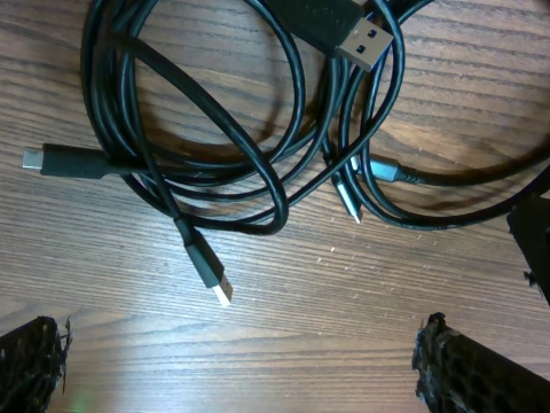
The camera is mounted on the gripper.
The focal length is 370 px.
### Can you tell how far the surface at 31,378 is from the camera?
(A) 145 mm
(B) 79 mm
B

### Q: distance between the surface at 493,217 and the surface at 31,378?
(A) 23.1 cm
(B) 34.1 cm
A

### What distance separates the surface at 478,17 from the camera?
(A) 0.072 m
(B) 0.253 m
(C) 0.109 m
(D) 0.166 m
D

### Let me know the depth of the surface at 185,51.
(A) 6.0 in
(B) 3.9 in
A

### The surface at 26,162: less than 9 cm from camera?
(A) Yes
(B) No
B

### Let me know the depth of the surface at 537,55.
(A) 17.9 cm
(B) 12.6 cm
A

